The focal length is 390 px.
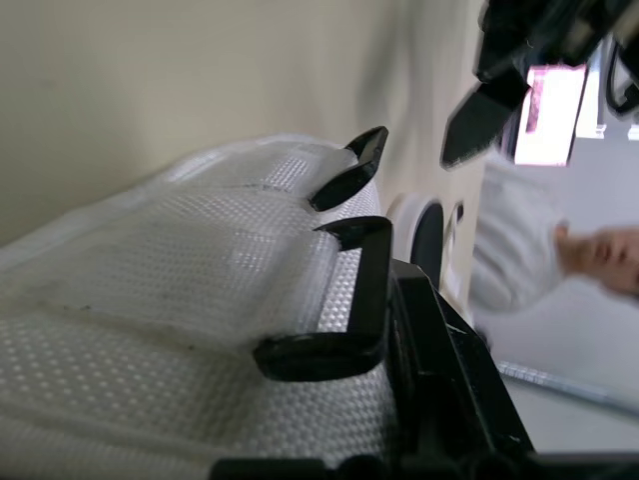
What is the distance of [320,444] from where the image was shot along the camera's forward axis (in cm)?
6.3

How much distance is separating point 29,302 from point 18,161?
0.033 meters

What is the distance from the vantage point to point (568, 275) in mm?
941

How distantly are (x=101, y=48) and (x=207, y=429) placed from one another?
0.306 ft

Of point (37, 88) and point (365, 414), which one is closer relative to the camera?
point (365, 414)

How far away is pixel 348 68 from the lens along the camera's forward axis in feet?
0.712

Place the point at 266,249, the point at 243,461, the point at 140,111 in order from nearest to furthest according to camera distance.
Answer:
the point at 243,461
the point at 266,249
the point at 140,111

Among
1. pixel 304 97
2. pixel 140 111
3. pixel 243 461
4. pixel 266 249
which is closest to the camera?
pixel 243 461

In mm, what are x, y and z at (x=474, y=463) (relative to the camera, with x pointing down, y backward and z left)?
(30, -53, -21)

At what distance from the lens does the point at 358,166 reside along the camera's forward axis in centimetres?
10.5

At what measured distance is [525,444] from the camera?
0.060 metres

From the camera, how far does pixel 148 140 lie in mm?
112

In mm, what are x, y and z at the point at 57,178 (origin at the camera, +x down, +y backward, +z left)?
(-16, -92, 63)

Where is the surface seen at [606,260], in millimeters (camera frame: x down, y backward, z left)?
(37, -871, -642)

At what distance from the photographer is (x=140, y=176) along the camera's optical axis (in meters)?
0.112

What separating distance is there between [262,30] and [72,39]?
8.0 centimetres

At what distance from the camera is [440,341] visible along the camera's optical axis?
2.49 inches

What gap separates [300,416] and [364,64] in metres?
0.216

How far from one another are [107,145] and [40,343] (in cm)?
5.6

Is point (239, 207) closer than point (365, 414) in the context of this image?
No

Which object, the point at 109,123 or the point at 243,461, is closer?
the point at 243,461

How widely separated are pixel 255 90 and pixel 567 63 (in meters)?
0.163

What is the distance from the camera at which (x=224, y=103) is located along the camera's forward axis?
139 millimetres
